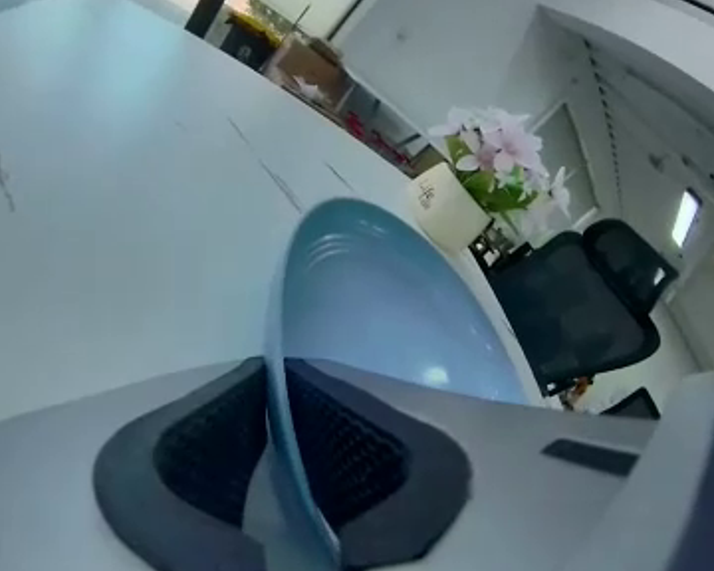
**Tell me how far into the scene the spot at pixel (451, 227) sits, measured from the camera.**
about 42.2 centimetres

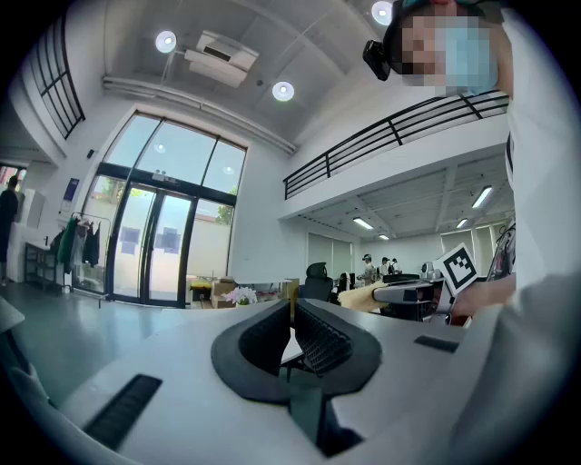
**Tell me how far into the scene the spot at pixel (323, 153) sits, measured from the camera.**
about 298.9 centimetres

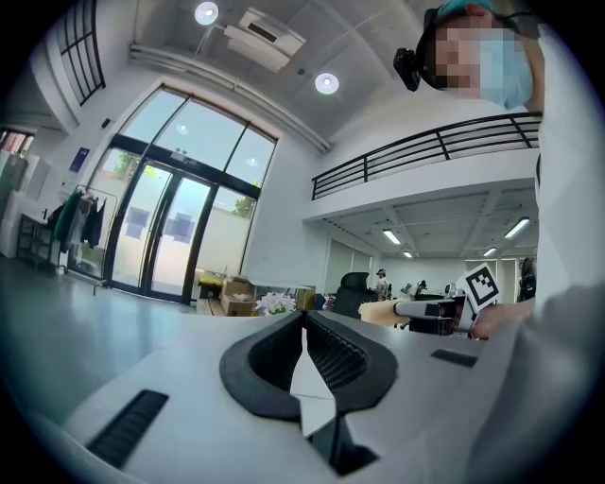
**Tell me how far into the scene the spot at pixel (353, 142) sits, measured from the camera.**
about 322.1 centimetres

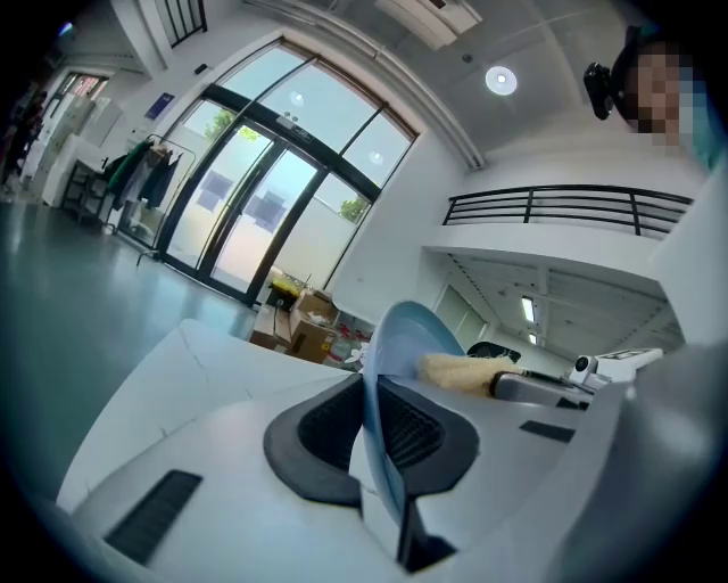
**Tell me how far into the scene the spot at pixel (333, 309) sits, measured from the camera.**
about 228.1 centimetres

